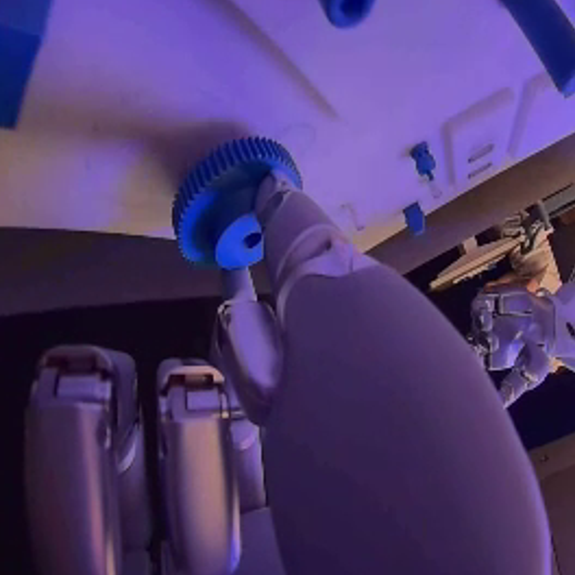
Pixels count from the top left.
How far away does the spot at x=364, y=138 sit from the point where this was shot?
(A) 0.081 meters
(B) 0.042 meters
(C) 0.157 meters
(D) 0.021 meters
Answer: C
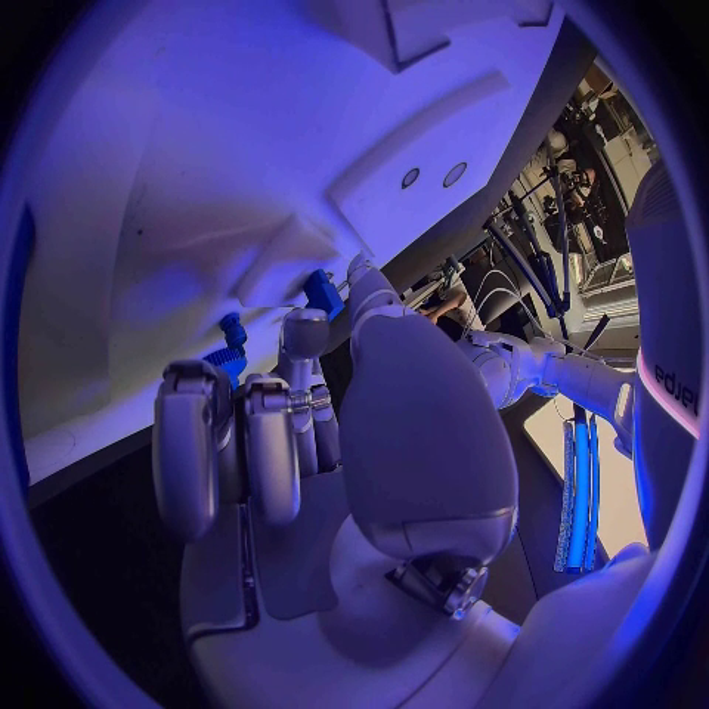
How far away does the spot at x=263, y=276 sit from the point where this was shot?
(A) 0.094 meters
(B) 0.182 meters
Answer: A
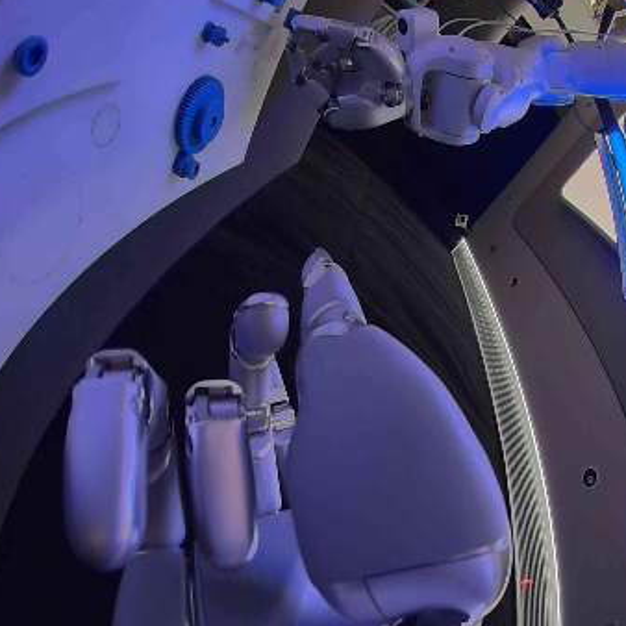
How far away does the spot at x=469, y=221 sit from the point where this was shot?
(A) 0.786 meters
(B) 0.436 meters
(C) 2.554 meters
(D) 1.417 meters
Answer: C
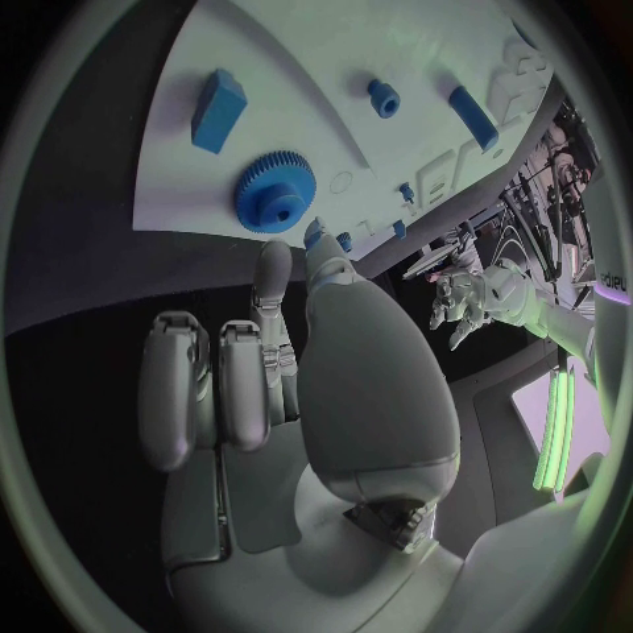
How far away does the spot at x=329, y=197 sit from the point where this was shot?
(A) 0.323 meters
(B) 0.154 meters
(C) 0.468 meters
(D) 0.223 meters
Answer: B
